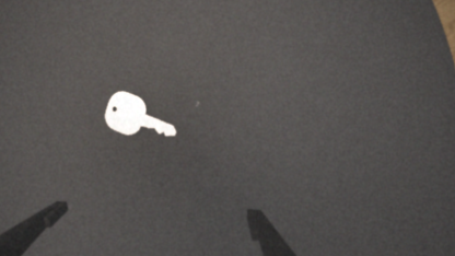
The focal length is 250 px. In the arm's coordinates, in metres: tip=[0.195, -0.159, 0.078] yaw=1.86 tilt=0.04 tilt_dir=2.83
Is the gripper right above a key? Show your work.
Key: pixel (132, 115)
Spot straight below the gripper: (171, 164)
Offset right in the image ≈ -0.024 m
Offset up in the image ≈ 0.032 m
Image right, in the arm's axes = (cos(yaw), sin(yaw)) = (cos(1.86), sin(1.86)) = (-0.285, 0.958)
Image up, in the arm's axes = (-sin(yaw), cos(yaw)) = (-0.958, -0.285)
Move = offset right * image right + offset up * image up = -0.024 * (-0.285, 0.958) + 0.032 * (-0.958, -0.285) = (-0.024, -0.032) m
Goal = tip + move = (0.195, -0.159) + (-0.024, -0.032) = (0.171, -0.191) m
Length of the move = sqrt((-0.024)^2 + (-0.032)^2) = 0.040 m
Lined up (within 0.02 m)? 0.040 >= 0.02, so no
